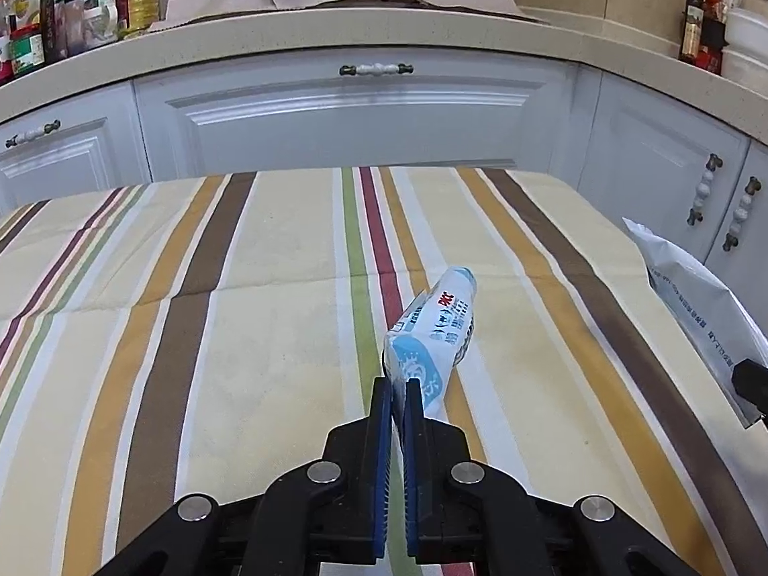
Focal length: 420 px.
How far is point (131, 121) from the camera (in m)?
0.505
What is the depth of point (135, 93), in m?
0.487
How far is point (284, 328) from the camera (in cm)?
24.1
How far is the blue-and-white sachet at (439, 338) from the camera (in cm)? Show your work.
Actual size: about 2.8 cm
Edges: (397, 320), (467, 350)
Apparent size = sqrt((467 - 397)^2 + (350 - 320)^2) = 76 px
Distance = focal length * actual size / apparent size = 420 * 2.8 / 76 = 15.5 cm
